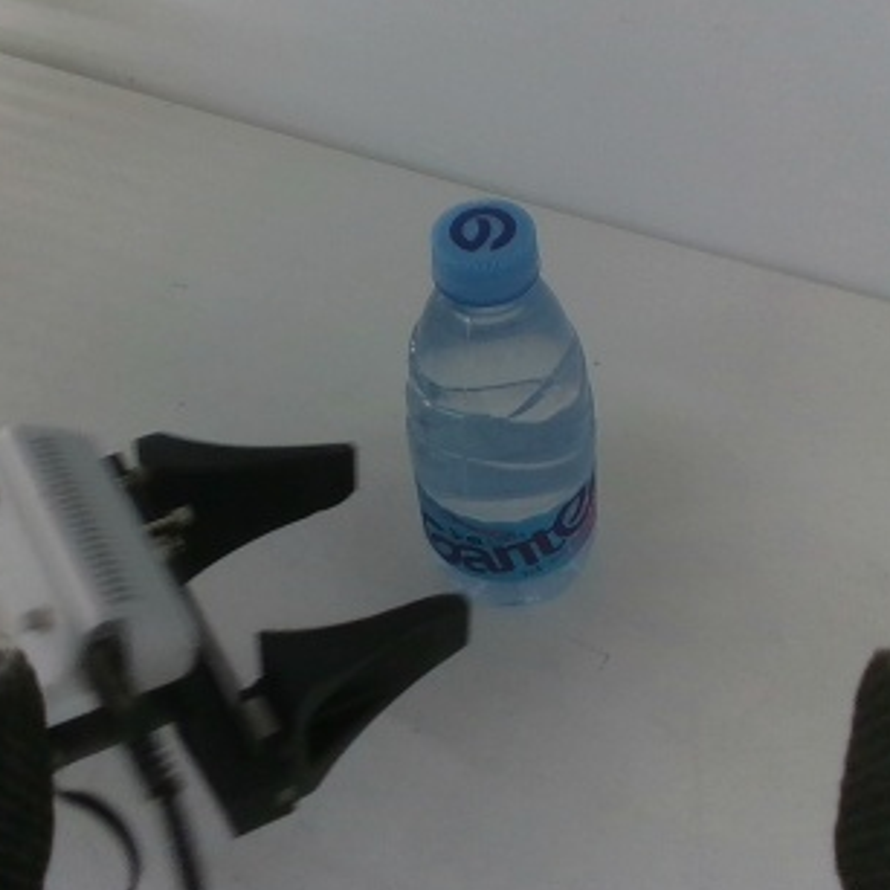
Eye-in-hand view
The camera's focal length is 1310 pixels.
Query: Is the breadth of the bottle near (505, 433) smaller than 3 centimetres?
Result: no
